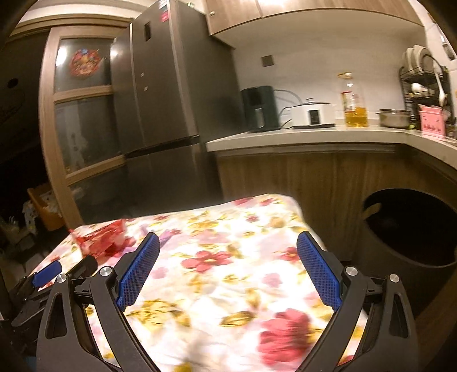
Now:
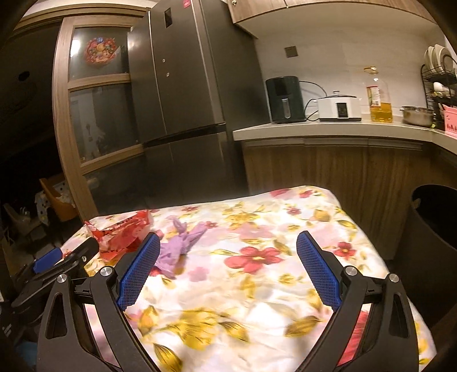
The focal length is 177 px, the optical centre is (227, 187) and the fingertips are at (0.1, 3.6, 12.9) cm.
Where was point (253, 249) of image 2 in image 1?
[207, 252]
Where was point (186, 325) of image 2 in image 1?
[145, 312]
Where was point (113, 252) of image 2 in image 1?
[93, 255]
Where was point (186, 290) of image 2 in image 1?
[148, 285]
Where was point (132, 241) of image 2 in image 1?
[108, 246]
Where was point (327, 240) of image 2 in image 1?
[277, 245]
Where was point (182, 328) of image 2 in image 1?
[142, 314]
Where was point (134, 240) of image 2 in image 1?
[111, 245]
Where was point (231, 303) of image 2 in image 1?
[180, 296]
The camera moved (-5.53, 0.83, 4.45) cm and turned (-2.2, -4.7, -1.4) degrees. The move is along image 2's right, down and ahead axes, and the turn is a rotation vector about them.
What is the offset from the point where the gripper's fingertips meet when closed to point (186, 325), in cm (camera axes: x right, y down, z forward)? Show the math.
Same point in image 1: (145, 312)
Lens distortion: too large to triangulate
Depth by eye ≈ 14.9 cm
Right of the camera ≈ -4.6 cm
Down from the camera ≈ 15.4 cm
From the fingertips = (right, down, depth) - fingertips = (-4.6, 15.4, 14.9) - (0.1, 3.6, 12.9) = (-4.7, 11.8, 2.0) cm
Would closing now pinch that exact spot? no
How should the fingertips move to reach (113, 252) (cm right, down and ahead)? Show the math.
Same point in image 1: (93, 255)
Lens distortion: too large to triangulate
Depth by eye ≈ 24.7 cm
Right of the camera ≈ -19.9 cm
Down from the camera ≈ 11.3 cm
From the fingertips = (right, down, depth) - fingertips = (-19.9, 11.3, 24.7) - (0.1, 3.6, 12.9) = (-20.0, 7.7, 11.8) cm
Would closing now pinch that exact spot? no
